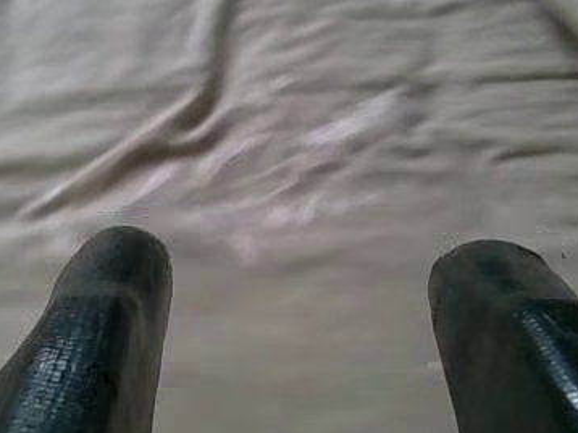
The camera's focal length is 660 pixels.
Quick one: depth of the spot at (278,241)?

I'd estimate 37.1 cm.

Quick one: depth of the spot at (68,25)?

I'd estimate 46.9 cm.

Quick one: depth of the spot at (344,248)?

I'd estimate 36.7 cm.

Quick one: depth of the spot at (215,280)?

I'd estimate 35.8 cm.

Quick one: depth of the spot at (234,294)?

I'd estimate 35.2 cm.

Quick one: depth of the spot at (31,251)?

I'd estimate 37.1 cm.

